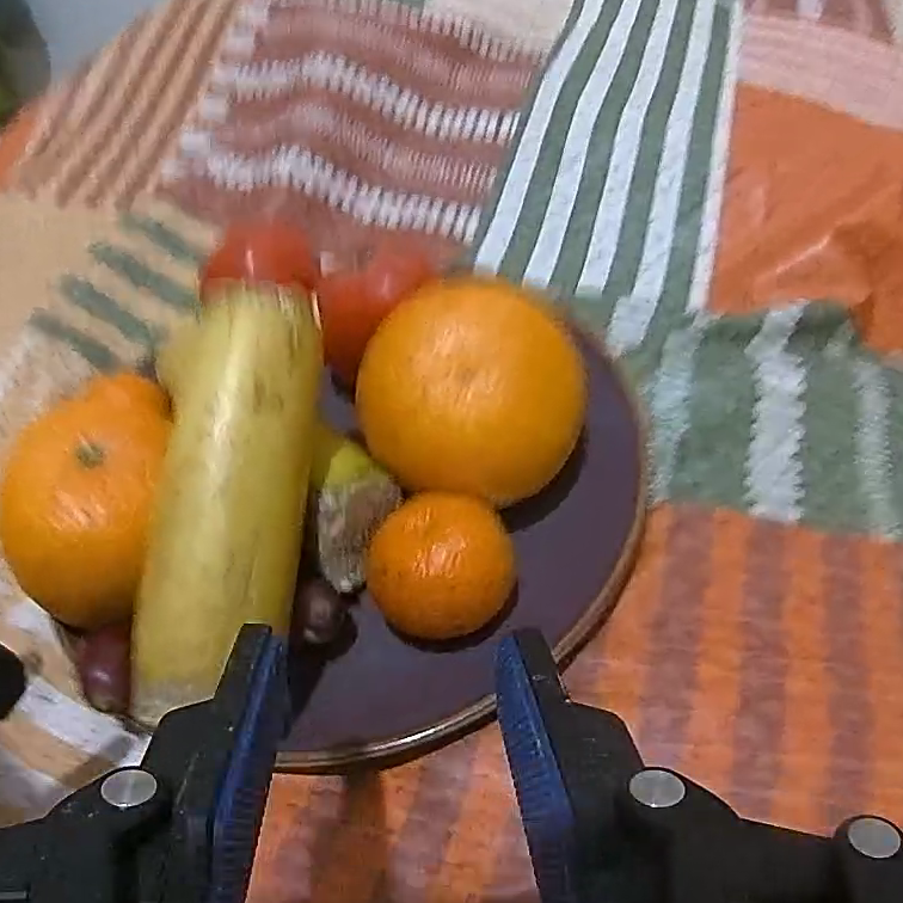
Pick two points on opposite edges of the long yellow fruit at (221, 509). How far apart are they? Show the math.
Actual span: about 3.5 cm
Edges: (157, 499), (304, 522)
Span in pixels = sqrt((304 - 157)^2 + (522 - 499)^2) = 149 px
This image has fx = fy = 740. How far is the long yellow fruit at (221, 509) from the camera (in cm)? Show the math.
Depth = focal length * actual span / span in pixels = 740 * 3.5 / 149 = 17.4 cm
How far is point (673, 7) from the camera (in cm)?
37.5
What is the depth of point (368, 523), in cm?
19.5
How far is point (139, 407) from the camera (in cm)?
20.2
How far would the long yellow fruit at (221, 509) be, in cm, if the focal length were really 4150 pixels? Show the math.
Depth = focal length * actual span / span in pixels = 4150 * 3.5 / 149 = 97.5 cm
